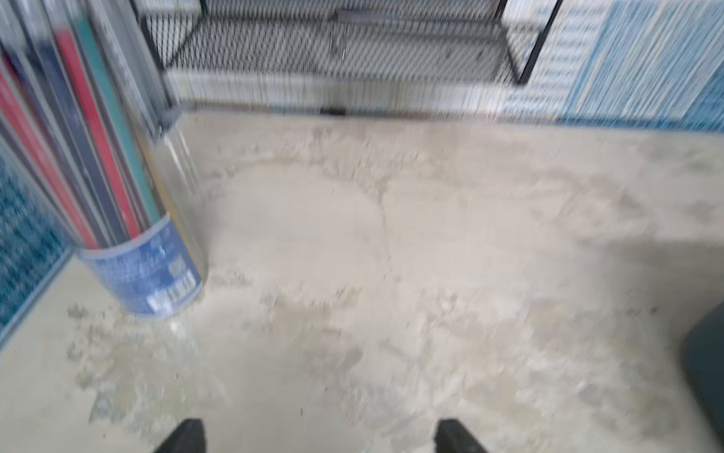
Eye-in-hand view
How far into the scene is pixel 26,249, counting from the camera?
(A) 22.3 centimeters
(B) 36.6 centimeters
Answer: (A) 22.3 centimeters
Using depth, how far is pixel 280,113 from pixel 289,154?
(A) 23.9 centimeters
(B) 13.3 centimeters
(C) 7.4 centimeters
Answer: (C) 7.4 centimeters
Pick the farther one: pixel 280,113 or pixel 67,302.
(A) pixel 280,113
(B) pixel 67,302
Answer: (A) pixel 280,113
